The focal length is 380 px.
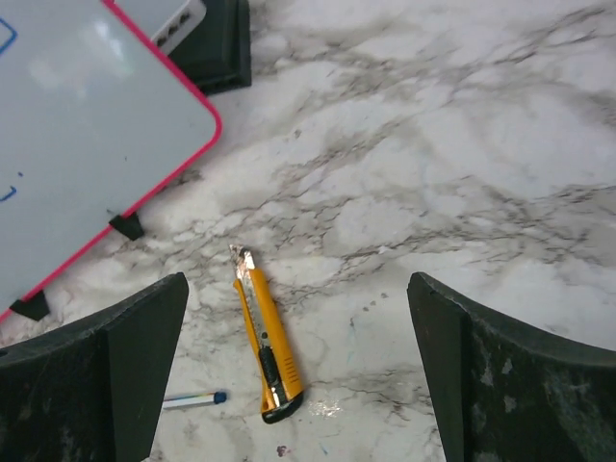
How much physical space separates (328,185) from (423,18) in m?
0.172

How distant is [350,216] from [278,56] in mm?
180

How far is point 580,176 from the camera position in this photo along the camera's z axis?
279mm

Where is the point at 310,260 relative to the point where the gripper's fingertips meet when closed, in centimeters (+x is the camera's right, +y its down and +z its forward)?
(0.5, 0.4, 18.0)

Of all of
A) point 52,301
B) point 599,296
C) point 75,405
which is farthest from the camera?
point 52,301

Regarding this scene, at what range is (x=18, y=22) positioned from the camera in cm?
24.1

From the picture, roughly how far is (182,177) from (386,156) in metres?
0.203

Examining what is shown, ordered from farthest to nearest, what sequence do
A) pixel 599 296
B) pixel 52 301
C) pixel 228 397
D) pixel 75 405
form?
pixel 52 301, pixel 228 397, pixel 599 296, pixel 75 405

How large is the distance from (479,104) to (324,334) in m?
0.230

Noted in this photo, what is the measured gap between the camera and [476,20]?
320 millimetres

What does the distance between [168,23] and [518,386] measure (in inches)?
14.56

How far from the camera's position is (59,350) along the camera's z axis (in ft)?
0.255

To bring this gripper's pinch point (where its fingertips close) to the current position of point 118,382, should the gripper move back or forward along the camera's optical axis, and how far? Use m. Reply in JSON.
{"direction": "back", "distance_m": 0.051}

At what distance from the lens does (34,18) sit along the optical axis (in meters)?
0.243

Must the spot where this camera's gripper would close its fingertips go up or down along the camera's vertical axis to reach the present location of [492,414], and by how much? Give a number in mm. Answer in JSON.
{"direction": "down", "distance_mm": 19}

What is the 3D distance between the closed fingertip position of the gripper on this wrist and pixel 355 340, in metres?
0.177

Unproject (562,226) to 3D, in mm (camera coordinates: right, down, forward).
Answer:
(187, -5, 277)

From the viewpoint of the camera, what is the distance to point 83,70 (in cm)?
27.2

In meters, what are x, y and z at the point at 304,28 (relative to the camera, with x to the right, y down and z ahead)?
(-0.006, -0.202, 0.368)

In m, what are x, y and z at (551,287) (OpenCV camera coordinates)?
(0.176, 0.039, 0.273)

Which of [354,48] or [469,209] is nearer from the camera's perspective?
[469,209]

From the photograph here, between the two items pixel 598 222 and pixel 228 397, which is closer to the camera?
pixel 598 222

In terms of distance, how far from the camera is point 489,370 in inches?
3.20

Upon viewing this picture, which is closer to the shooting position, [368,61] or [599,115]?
[599,115]

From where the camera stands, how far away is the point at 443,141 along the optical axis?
0.312m

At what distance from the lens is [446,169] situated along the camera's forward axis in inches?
12.12

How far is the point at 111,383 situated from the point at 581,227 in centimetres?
31.0
